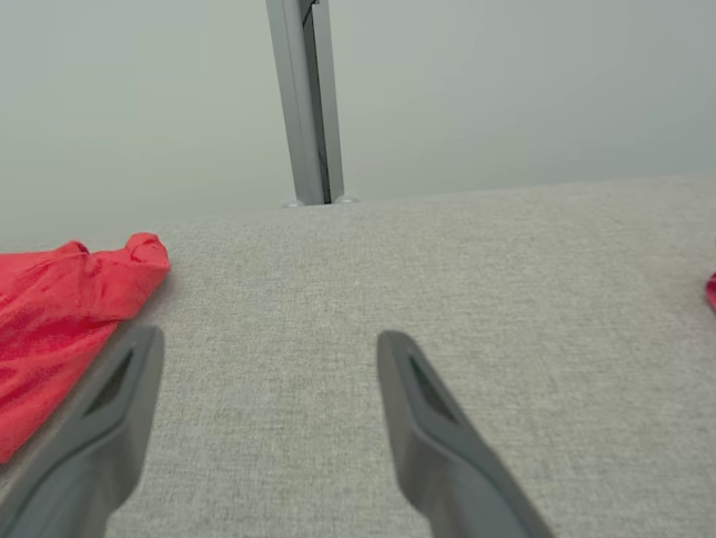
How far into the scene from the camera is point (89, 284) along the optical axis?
0.250 m

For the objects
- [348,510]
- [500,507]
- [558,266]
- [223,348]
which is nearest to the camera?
[500,507]

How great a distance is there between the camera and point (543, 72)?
2.086 feet

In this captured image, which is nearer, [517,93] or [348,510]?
[348,510]

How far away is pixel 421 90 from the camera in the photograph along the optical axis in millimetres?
650

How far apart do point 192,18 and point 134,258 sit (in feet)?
1.416

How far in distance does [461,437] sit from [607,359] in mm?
175

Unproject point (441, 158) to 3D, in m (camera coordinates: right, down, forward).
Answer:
(0.097, -0.131, 0.687)

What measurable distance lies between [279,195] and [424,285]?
0.453 m

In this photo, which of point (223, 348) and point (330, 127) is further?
point (330, 127)

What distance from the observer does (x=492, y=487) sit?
0.240 feet

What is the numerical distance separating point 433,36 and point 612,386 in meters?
0.498

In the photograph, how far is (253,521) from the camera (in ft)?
0.568

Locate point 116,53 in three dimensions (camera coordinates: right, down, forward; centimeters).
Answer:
(-28.6, -25.6, 63.1)

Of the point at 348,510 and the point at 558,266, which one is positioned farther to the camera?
the point at 558,266

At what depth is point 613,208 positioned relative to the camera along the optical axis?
0.364m

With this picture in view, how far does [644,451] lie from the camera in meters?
0.195

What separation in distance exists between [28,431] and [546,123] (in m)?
0.617

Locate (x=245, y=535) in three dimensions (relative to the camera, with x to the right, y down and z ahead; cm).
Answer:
(-3.6, 8.8, 17.0)

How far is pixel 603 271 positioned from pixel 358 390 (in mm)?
148

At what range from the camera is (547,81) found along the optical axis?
64.0cm

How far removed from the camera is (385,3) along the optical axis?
23.98 inches

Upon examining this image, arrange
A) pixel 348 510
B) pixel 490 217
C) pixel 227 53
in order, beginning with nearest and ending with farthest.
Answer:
pixel 348 510
pixel 490 217
pixel 227 53
